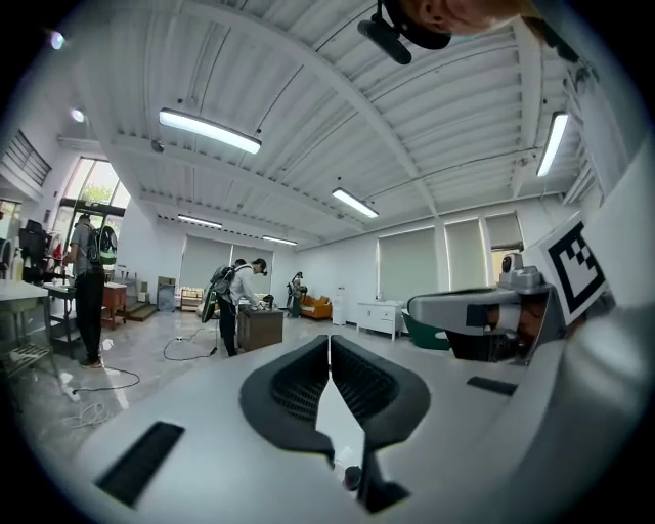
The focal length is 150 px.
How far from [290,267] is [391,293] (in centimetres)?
398.7

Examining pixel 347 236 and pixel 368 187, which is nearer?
pixel 368 187

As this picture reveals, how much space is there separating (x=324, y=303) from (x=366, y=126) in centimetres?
472.5

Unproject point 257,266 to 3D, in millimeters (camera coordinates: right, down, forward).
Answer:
(-1006, 77, 2105)

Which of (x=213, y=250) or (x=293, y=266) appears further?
(x=293, y=266)

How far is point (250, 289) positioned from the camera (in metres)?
1.864

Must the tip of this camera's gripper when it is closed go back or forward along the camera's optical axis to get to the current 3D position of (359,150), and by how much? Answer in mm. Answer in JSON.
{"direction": "forward", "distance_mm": 1704}

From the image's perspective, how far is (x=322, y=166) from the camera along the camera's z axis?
2.137 m

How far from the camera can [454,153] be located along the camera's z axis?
1.500 meters

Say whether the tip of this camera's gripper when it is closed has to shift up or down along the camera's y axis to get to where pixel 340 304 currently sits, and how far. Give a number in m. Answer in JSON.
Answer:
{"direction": "down", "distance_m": 1.216}

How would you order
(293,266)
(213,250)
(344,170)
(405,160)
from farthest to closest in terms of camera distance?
(293,266), (213,250), (344,170), (405,160)

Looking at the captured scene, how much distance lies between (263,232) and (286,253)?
127.6cm

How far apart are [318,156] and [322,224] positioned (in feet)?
8.269

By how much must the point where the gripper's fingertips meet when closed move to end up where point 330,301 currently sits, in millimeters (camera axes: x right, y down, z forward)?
(82, 1287, 4919)

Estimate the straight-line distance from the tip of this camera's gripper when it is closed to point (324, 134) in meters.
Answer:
2.156

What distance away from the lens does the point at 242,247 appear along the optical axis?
5.297 meters

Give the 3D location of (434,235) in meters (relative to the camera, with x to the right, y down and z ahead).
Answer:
(2.475, -0.588, 3.125)

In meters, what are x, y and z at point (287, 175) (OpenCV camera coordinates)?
(-0.671, -1.433, 2.334)

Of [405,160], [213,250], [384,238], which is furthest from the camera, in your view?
[213,250]

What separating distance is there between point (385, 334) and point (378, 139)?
149.73 inches

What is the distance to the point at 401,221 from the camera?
3.454 metres

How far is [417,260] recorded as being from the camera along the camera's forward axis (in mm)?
3374

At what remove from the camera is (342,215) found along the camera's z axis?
3444 millimetres

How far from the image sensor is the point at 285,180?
8.125 feet

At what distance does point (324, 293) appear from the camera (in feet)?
17.111

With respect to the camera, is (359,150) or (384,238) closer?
(359,150)

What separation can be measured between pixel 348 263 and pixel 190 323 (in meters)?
4.524
